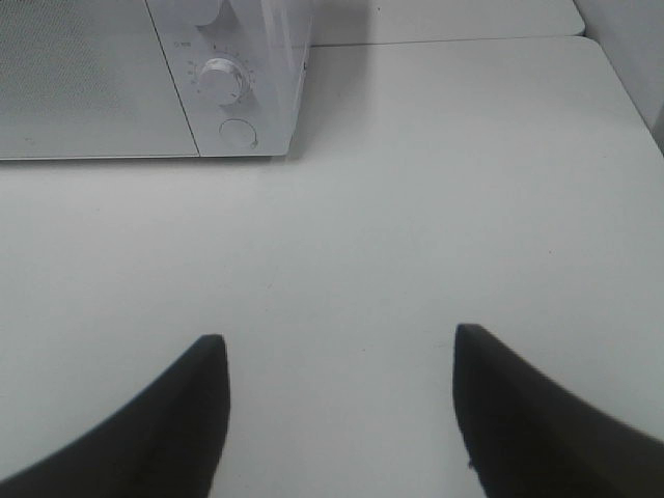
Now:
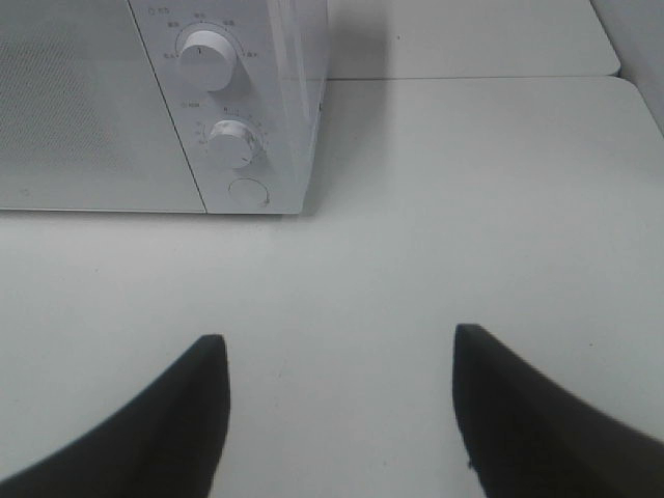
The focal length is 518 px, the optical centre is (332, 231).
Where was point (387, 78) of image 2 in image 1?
[368, 43]
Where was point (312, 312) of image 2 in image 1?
[299, 240]
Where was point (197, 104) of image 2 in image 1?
[188, 42]
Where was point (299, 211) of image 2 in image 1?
[285, 152]
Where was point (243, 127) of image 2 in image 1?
[231, 64]
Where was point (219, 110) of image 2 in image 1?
[209, 48]
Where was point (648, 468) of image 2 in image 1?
on the gripper
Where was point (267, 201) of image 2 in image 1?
[255, 143]
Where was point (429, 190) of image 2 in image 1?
[407, 136]
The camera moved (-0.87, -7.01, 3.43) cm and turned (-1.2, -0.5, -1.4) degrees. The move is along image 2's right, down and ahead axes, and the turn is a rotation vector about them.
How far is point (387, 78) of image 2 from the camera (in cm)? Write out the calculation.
In image 1: (368, 43)
Lens distortion: small
Corrected for the turn = (368, 43) rotated by (1.2, 0.5, 1.4) degrees = (378, 31)
Parallax in y = 31 - 78 = -47 px
Pixels from centre = 31 - 231 = -200 px
Depth = (focal length * move down - pixels from centre * move ahead) / parallax = (518 * (-7.01) - (-200) * 3.43) / (-47) = (-3631.18 - (-686)) / (-47) = -2945.18 / (-47) = 62.7 cm
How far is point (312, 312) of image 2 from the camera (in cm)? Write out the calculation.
In image 1: (299, 240)
Lens distortion: small
Corrected for the turn = (299, 240) rotated by (1.2, 0.5, 1.4) degrees = (303, 228)
Parallax in y = 228 - 312 = -84 px
Pixels from centre = 228 - 231 = -3 px
Depth = (focal length * move down - pixels from centre * move ahead) / parallax = (518 * (-7.01) - (-3) * 3.43) / (-84) = (-3631.18 - (-10.29)) / (-84) = -3620.89 / (-84) = 43.1 cm
